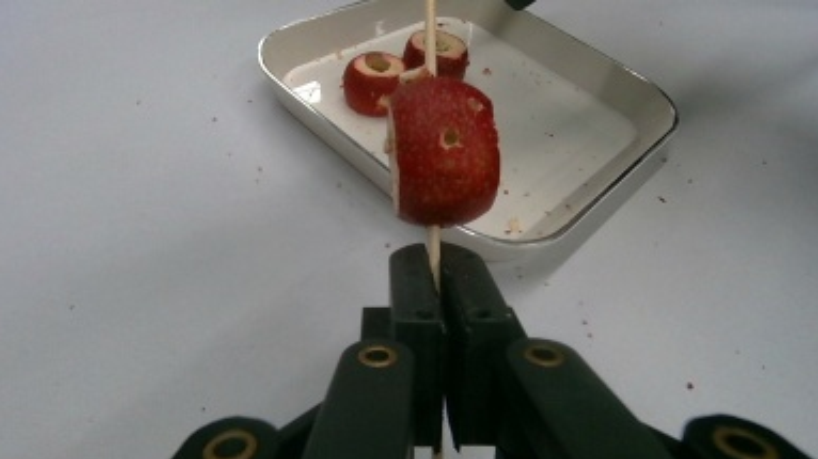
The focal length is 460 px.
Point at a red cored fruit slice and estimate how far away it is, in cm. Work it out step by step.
Position in the image: (374, 69)
Edges: (357, 111), (382, 52)
Apparent size = √((382 - 357)² + (111 - 52)²) = 64 px
Real size ≈ 2.9 cm
Depth = focal length · real size / apparent size = 460 · 2.9 / 64 = 20.8 cm
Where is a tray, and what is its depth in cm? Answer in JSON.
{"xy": [584, 116], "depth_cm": 22.5}
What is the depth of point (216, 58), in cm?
21.6
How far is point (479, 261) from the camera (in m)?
0.092
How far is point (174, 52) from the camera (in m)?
0.214
